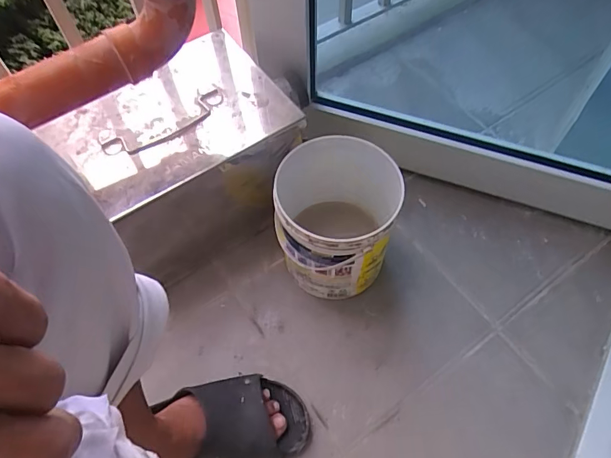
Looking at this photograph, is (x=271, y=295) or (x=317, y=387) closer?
(x=317, y=387)

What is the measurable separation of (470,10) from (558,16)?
0.183 m

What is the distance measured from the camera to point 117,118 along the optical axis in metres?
0.618

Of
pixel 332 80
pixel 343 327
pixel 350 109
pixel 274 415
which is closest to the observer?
pixel 274 415

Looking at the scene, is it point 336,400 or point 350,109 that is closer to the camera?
point 336,400

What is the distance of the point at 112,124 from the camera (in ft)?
2.003

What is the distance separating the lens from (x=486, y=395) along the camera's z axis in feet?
2.084

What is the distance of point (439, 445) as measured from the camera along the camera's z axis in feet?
1.980

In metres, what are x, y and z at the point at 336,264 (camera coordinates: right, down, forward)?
(0.041, 0.047, 0.592)

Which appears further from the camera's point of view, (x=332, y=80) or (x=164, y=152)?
(x=332, y=80)

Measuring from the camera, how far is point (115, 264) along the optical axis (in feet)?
1.111

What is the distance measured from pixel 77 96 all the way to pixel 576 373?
2.461 feet

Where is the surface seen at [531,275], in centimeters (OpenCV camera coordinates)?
(36.6, 7.5, 72.3)

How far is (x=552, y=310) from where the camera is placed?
2.279 ft

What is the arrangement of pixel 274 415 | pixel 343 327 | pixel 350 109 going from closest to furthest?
pixel 274 415, pixel 343 327, pixel 350 109

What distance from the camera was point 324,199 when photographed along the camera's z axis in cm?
74.4

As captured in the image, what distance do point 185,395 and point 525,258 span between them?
57.3 centimetres

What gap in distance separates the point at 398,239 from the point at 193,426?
0.405m

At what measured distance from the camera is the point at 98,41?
490 mm

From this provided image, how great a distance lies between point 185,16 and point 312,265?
13.29 inches

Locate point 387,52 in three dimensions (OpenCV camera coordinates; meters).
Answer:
(0.177, -0.379, 0.959)

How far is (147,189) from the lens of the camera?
55.2 centimetres

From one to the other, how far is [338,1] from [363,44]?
0.151 meters
